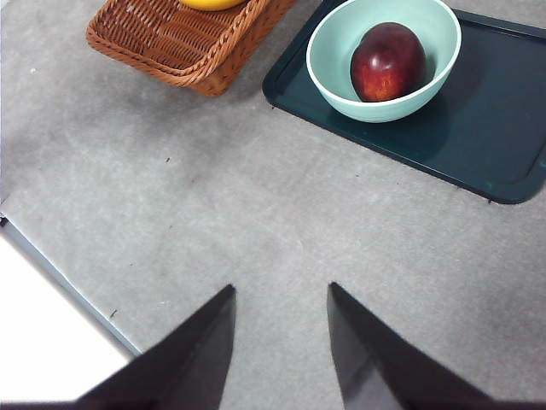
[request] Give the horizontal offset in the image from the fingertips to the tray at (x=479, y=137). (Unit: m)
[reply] right 0.162
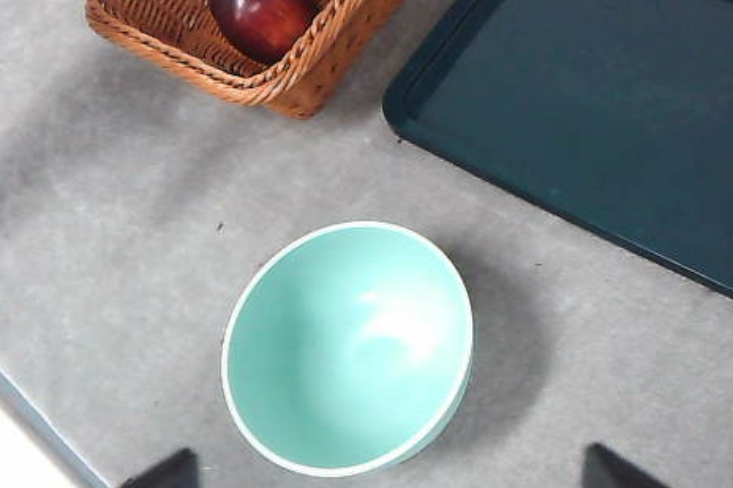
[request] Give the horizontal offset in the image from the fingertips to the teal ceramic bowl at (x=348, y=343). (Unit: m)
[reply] left 0.023
